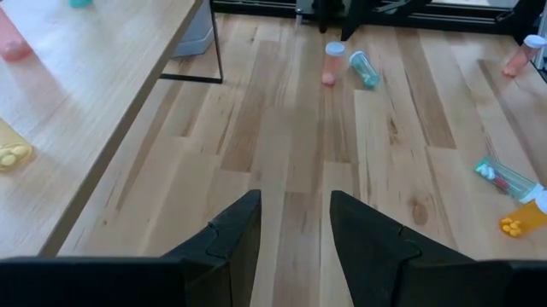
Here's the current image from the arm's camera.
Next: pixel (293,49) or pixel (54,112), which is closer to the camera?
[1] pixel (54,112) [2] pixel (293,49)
1
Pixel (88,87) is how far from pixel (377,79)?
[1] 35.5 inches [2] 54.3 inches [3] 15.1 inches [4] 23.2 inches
3
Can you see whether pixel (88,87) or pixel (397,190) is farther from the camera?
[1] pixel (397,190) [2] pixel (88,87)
1
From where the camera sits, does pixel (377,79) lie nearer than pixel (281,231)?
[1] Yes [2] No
2
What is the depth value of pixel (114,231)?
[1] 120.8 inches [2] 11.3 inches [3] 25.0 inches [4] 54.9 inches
2
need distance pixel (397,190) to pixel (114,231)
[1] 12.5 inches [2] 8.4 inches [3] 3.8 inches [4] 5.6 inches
1
